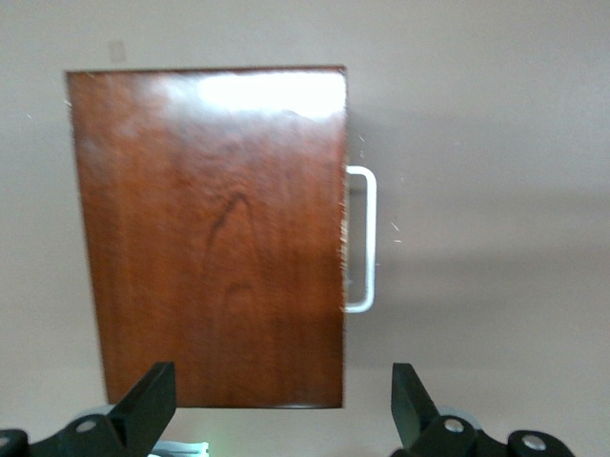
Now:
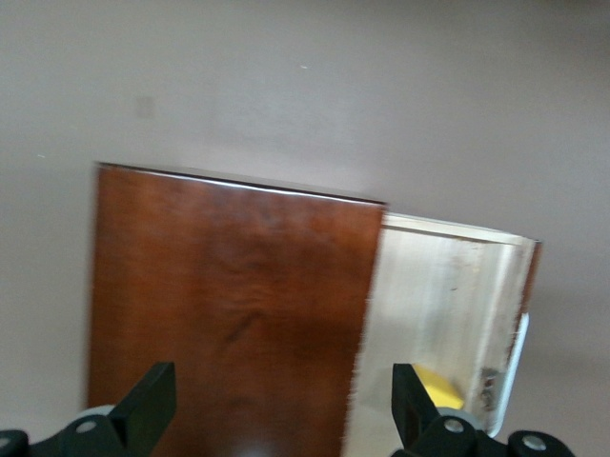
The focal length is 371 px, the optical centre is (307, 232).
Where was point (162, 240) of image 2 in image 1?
[138, 137]
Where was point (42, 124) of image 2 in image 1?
[22, 83]
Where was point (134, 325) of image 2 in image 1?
[127, 225]
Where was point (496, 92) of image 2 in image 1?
out of view
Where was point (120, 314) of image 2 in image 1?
[112, 217]
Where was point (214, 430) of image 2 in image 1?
[218, 319]
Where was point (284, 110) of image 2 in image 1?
[250, 31]
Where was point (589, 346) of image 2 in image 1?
[589, 223]
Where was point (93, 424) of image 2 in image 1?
on the gripper
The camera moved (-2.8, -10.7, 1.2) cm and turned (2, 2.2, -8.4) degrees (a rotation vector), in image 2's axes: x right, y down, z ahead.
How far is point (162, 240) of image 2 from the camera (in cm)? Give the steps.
Same point in image 1: (138, 137)
Lens distortion: small
With the camera's turn undone = (138, 137) rotated by (-2, -2.2, 8.4) degrees = (137, 124)
Shift in y = 124 - 240 = -116 px
Pixels from centre = 124 - 232 = -108 px
Depth = (focal length * move down - pixels from centre * move ahead) / shift = (371 * (-10.7) - (-108) * 1.2) / (-116) = (-3969.7 - (-129.6)) / (-116) = -3840.1 / (-116) = 33.1 cm
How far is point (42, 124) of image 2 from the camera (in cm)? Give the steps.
Same point in image 1: (22, 83)
Lens distortion: small
With the camera's turn undone = (22, 83) rotated by (-2, -2.2, 8.4) degrees = (28, 52)
Shift in y = 52 - 124 = -72 px
Pixels from centre = 52 - 232 = -180 px
Depth = (focal length * move down - pixels from centre * move ahead) / shift = (371 * (-10.7) - (-180) * 1.2) / (-72) = (-3969.7 - (-216)) / (-72) = -3753.7 / (-72) = 52.1 cm
